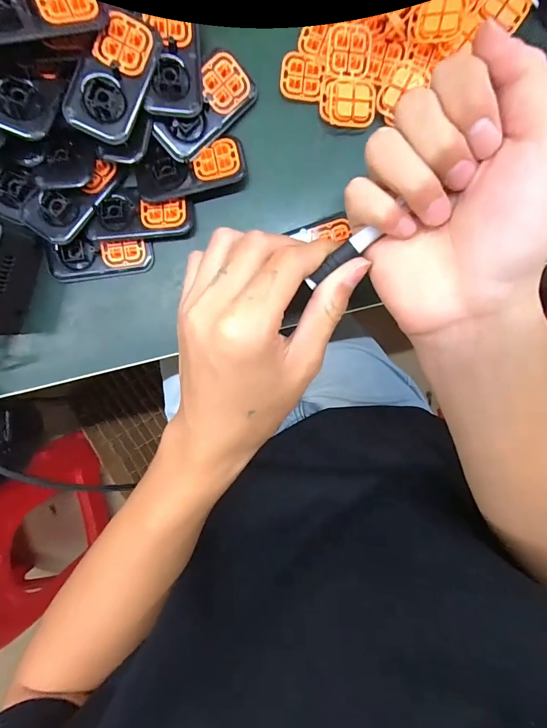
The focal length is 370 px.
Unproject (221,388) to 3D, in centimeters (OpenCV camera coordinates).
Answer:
(-2.8, 1.3, 19.9)

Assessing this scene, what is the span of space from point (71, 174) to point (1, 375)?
0.163m

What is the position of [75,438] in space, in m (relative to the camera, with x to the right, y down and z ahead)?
(-0.530, 0.198, 0.987)

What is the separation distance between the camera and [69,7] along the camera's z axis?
0.208 metres

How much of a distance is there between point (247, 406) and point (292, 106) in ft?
0.708

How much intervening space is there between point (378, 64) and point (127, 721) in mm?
417

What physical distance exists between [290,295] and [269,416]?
0.070m

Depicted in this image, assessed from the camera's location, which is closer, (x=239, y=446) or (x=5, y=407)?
(x=239, y=446)

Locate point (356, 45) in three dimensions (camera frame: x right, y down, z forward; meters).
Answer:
(0.055, -0.211, 0.244)

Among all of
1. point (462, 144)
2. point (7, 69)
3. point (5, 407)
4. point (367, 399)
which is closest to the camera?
point (462, 144)

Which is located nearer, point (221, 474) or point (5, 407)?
point (221, 474)

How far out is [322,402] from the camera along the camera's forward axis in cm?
44.1

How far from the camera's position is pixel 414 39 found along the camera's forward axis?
0.247 meters

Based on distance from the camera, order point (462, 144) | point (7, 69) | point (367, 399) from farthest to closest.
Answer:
point (367, 399), point (7, 69), point (462, 144)

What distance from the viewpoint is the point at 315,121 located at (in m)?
0.263

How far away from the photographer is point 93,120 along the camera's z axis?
0.226 meters

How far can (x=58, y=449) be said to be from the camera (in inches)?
37.08

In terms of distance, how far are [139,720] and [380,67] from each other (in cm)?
41.1

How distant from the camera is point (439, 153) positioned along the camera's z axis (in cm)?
16.4

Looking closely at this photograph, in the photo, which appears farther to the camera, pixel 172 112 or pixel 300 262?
pixel 172 112

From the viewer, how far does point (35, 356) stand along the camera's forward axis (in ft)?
0.948

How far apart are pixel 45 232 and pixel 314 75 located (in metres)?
0.213

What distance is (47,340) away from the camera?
28.3 centimetres
